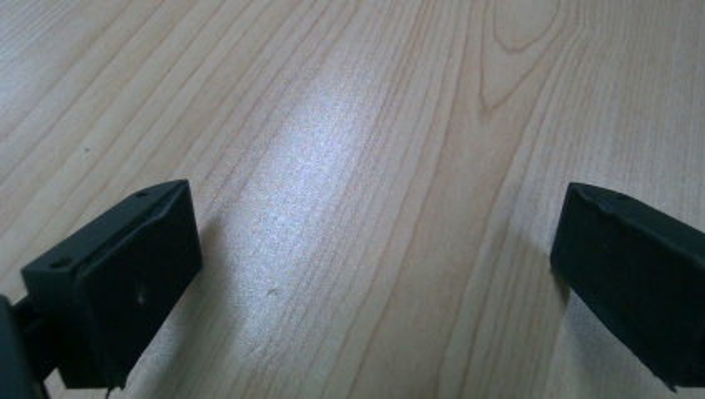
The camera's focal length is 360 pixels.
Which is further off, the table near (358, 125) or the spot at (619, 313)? the table near (358, 125)
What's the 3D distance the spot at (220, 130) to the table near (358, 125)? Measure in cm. 4.2 cm
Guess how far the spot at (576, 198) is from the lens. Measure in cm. 7.7 cm
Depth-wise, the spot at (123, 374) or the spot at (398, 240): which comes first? the spot at (123, 374)
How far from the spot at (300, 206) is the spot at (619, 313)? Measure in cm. 7.6 cm
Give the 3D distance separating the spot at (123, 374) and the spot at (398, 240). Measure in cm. 6.6 cm
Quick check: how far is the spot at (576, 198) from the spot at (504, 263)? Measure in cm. 2.6 cm
